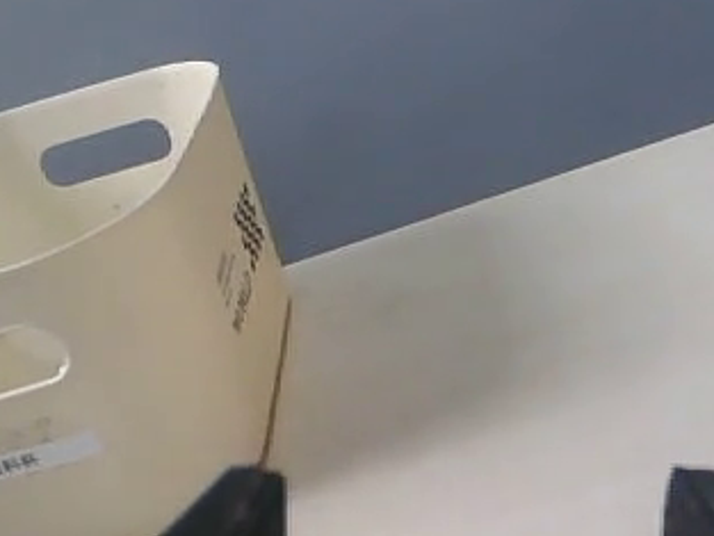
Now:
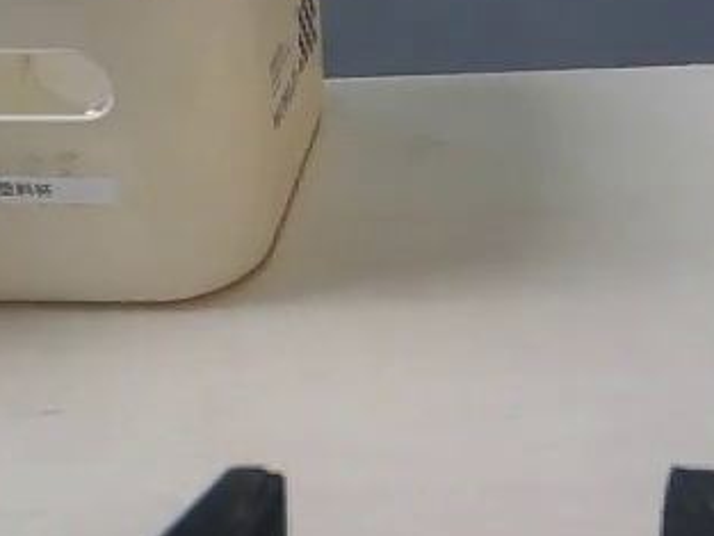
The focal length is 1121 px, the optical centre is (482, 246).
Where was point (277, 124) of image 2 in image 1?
[238, 328]
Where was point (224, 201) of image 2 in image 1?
[205, 419]
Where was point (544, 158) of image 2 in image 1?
[508, 283]
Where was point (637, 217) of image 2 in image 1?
[608, 316]
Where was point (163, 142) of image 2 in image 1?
[129, 382]
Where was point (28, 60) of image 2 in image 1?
[3, 333]
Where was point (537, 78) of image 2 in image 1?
[487, 207]
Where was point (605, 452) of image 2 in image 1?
out of view
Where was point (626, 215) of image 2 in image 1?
[596, 317]
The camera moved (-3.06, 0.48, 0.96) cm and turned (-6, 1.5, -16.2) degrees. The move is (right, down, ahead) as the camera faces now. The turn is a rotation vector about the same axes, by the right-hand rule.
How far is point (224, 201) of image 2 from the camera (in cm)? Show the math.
In image 1: (205, 419)
Lens distortion: small
With the camera's turn undone = (205, 419) rotated by (6, -1.5, 16.2) degrees = (155, 215)
Parallax in x = 155 - 224 = -69 px
Pixels from centre = 155 - 482 = -327 px
Depth = (focal length * move right - pixels from centre * move ahead) / parallax = (1121 * (-3.06) - (-327) * 0.96) / (-69) = (-3430.26 - (-313.92)) / (-69) = -3116.34 / (-69) = 45.2 cm
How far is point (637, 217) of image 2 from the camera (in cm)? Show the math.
In image 1: (608, 316)
Lens distortion: small
With the camera's turn undone = (608, 316) rotated by (6, -1.5, 16.2) degrees = (570, 228)
Parallax in x = 570 - 637 = -67 px
Pixels from centre = 570 - 482 = 88 px
Depth = (focal length * move right - pixels from centre * move ahead) / parallax = (1121 * (-3.06) - 88 * 0.96) / (-67) = (-3430.26 - 84.48) / (-67) = -3514.74 / (-67) = 52.5 cm
